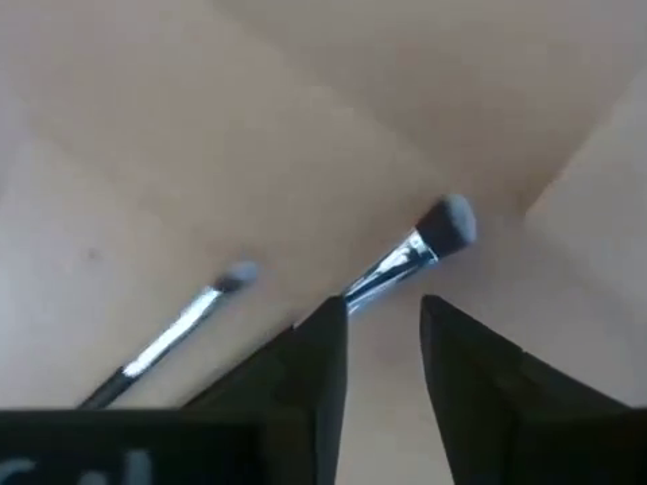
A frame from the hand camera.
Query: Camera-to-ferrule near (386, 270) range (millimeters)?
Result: 132
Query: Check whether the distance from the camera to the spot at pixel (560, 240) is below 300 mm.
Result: Yep
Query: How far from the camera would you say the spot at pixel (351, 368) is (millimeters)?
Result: 149
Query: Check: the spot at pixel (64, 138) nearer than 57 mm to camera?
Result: Nope
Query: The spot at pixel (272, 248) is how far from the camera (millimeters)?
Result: 139
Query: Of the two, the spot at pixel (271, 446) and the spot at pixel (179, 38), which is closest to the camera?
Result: spot at pixel (271, 446)
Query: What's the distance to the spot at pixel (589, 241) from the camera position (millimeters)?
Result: 121
